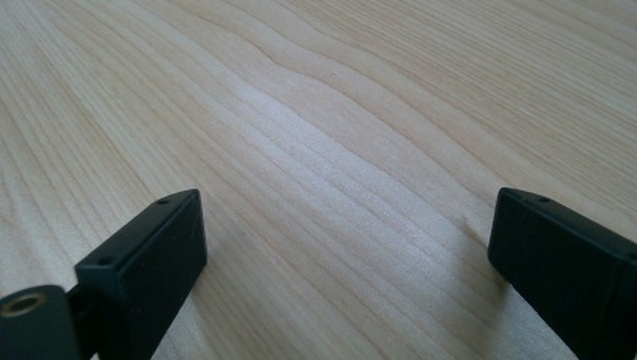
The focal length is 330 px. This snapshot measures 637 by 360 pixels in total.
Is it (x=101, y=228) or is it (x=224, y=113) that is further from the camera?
(x=224, y=113)

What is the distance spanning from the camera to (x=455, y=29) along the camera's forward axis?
0.149 metres

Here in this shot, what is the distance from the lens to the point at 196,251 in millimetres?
82

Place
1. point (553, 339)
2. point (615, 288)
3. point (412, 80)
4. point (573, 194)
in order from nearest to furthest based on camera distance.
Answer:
point (615, 288), point (553, 339), point (573, 194), point (412, 80)

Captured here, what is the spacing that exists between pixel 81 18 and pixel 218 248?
136 millimetres

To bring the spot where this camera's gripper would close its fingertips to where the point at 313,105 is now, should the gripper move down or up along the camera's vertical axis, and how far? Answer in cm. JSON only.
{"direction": "up", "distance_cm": 3.5}

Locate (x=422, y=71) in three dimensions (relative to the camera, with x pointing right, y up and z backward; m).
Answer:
(0.044, 0.045, -0.136)

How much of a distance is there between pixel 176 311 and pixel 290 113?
3.12 inches

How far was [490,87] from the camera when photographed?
132 millimetres

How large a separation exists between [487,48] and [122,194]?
0.157 metres

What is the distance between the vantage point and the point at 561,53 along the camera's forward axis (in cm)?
14.2

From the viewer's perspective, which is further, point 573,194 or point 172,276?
point 573,194

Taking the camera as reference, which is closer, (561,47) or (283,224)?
(283,224)

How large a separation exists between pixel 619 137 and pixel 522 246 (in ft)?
0.283

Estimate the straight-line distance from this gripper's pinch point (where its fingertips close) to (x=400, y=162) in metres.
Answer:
0.024

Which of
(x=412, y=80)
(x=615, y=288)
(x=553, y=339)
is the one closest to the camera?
(x=615, y=288)

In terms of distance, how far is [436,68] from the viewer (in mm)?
137

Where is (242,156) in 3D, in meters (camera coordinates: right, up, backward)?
(-0.027, 0.008, -0.116)

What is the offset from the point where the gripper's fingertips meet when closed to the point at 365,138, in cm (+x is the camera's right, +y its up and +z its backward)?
(0.9, 2.2, -0.7)

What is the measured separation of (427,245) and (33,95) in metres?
0.159

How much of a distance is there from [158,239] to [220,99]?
77mm

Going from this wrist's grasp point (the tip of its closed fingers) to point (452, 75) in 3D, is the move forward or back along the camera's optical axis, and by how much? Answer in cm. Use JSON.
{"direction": "forward", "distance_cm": 2.2}

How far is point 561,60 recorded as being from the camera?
0.140 meters

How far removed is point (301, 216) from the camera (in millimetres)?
105

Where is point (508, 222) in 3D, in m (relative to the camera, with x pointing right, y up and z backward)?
(0.046, -0.010, -0.079)

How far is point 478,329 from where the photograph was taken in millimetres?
90

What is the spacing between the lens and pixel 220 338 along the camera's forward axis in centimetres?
8.8
